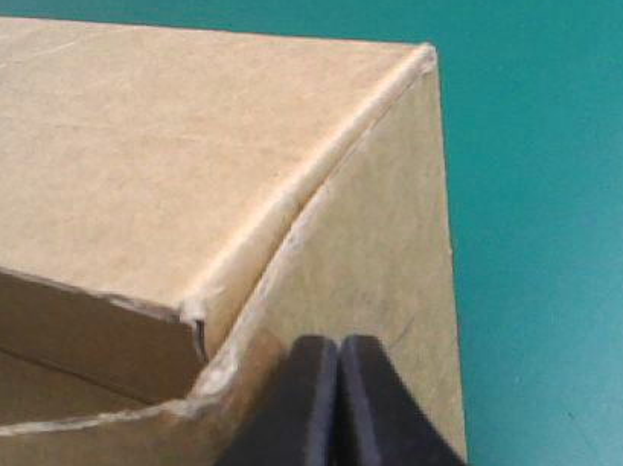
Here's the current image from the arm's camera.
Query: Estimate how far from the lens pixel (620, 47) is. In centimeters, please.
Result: 37.1 cm
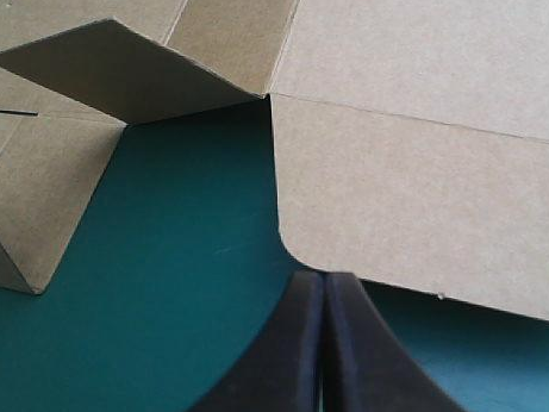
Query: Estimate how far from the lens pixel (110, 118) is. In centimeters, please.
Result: 34.5 cm
